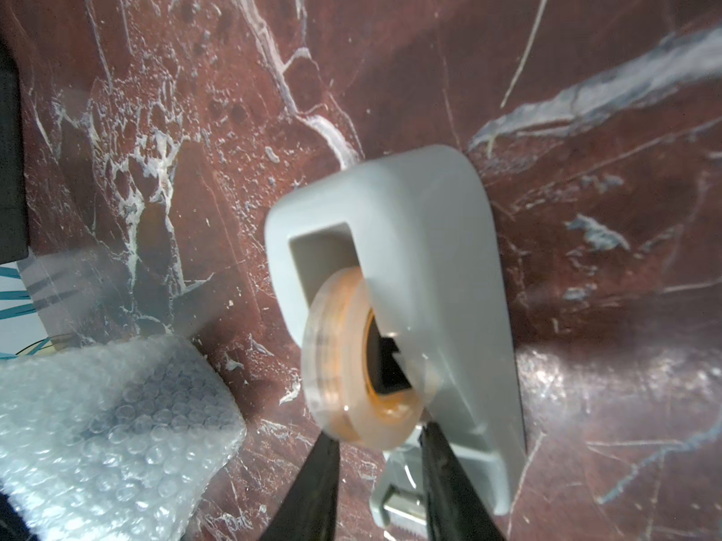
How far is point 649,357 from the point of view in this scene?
0.08 m

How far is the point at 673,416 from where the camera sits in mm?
85

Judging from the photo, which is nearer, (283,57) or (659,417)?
(659,417)

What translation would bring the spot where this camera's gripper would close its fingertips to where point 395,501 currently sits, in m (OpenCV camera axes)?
(0.006, 0.025, 0.010)

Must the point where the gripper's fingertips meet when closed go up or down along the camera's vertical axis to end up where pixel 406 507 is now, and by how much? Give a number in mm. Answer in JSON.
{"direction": "down", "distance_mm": 25}

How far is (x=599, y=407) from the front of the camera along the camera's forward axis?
0.10 metres

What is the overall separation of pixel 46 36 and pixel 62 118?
5.7 cm

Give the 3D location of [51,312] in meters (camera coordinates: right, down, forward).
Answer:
(-0.522, 0.066, 0.550)

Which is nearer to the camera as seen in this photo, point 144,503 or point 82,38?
point 144,503

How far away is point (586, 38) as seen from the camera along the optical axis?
73mm

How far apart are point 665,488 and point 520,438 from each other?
43mm

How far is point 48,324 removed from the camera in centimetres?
60.3

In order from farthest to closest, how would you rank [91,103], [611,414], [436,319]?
[91,103]
[611,414]
[436,319]

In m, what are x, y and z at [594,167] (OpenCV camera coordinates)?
(0.065, -0.027, 0.080)

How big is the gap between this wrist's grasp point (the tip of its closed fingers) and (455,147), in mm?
91

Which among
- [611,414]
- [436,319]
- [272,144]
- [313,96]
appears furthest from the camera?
[272,144]

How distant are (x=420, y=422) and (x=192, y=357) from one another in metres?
0.20

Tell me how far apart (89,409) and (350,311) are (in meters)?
0.19

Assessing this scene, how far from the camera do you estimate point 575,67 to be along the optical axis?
76mm

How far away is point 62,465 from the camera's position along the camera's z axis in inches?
6.44

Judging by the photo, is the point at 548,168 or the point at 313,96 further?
the point at 313,96

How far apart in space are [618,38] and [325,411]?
11.1 centimetres

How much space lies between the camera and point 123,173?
245 millimetres

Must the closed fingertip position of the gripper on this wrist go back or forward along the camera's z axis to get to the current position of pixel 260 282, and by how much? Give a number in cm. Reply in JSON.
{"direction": "forward", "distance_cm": 8.8}

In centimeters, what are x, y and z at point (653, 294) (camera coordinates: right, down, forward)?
(8.2, 0.6, 8.0)

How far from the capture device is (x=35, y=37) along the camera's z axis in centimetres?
26.4
